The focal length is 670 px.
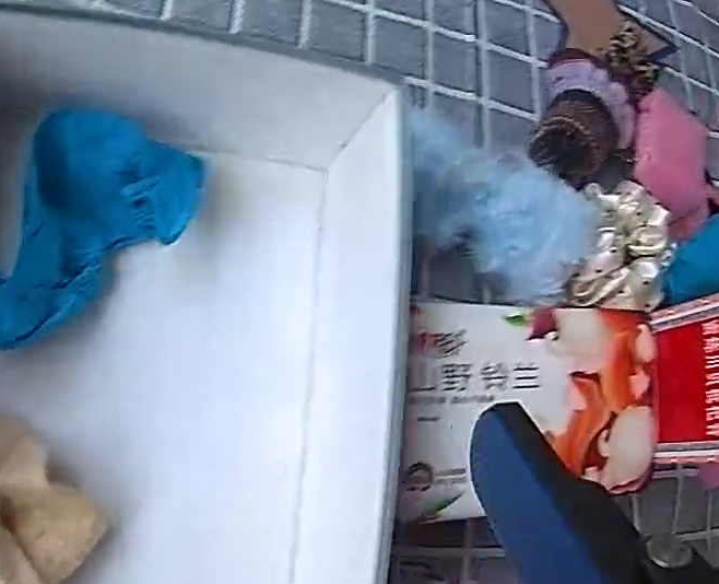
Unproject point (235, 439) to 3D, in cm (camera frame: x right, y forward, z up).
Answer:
(-5.3, 28.8, -6.5)

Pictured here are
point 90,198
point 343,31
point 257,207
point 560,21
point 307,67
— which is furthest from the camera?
point 560,21

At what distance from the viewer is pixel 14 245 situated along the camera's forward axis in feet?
0.88

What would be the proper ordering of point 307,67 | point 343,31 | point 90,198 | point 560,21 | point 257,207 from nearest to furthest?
point 307,67 → point 90,198 → point 257,207 → point 343,31 → point 560,21

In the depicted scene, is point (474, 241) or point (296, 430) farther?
point (474, 241)

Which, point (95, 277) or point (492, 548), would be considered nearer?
point (95, 277)

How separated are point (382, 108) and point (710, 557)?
334mm

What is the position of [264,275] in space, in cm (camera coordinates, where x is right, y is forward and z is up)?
(-4.3, 30.4, 0.8)

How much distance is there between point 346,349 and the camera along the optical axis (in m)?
0.28

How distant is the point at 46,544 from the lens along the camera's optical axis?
23.7cm

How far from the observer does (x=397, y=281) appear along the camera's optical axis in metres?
0.26

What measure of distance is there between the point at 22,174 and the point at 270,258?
0.12 meters

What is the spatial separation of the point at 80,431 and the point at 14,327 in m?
0.05

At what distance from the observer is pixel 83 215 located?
0.28 meters

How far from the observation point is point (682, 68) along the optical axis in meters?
0.42

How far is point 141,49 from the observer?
242 mm

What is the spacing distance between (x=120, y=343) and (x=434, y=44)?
0.761 ft

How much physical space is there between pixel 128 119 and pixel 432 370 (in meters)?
0.17

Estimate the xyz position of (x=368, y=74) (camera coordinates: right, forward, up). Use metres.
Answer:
(0.005, 0.257, 0.085)

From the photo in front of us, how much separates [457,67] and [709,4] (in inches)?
10.30

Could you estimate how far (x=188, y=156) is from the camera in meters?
0.29

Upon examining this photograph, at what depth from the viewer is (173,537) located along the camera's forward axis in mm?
271

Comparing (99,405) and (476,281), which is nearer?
(99,405)
